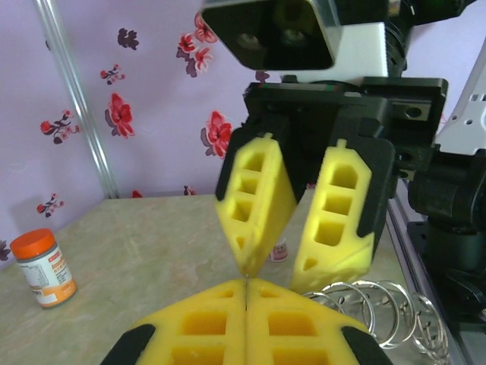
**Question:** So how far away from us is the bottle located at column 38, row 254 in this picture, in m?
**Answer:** roughly 0.411 m

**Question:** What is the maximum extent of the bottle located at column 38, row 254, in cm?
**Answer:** roughly 11.4 cm

